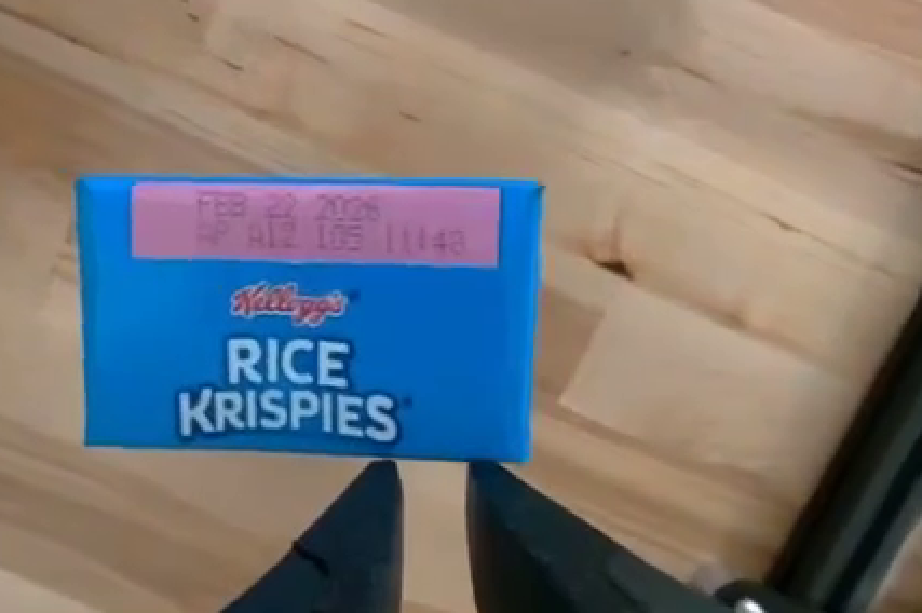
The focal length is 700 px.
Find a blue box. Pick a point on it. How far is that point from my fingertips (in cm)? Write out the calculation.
Where the fingertips would meet: at (444, 486), depth ≈ 10.9 cm
Blue box: at (309, 305), depth ≈ 10.0 cm
Ahead = object depth - fingertip depth = 10.0 - 10.9 = -0.9 cm
Right of the fingertips ≈ -2.0 cm
Down from the fingertips ≈ -2.7 cm
Total distance = sqrt(ahead^2 + right^2 + down^2) = sqrt((-0.9)^2 + (-2.0)^2 + (-2.7)^2) = 3.5 cm
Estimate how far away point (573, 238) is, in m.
0.22
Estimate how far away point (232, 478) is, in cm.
23.6
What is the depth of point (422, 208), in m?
0.10
